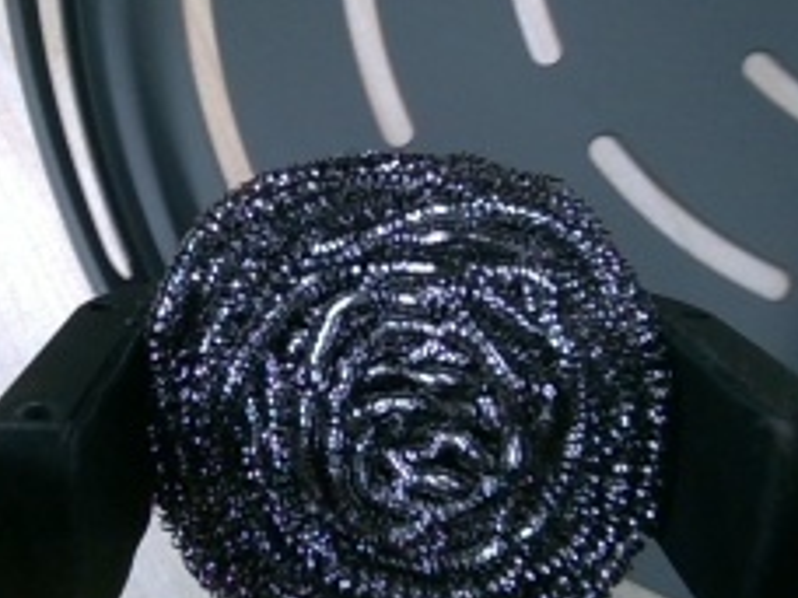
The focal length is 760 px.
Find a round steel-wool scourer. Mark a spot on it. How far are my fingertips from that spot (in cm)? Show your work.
Where the fingertips would meet: pixel (370, 323), depth ≈ 11.2 cm
Round steel-wool scourer: pixel (407, 340), depth ≈ 6.5 cm
Ahead = object depth − fingertip depth = 6.5 − 11.2 = -4.7 cm
Right of the fingertips ≈ -0.1 cm
Down from the fingertips ≈ -0.1 cm
Total distance = √(ahead² + right² + down²) = √((-4.7)² + (-0.1)² + (-0.1)²) = 4.7 cm
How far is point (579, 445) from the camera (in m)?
0.07
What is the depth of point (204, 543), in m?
0.07
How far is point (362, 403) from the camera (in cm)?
6.5
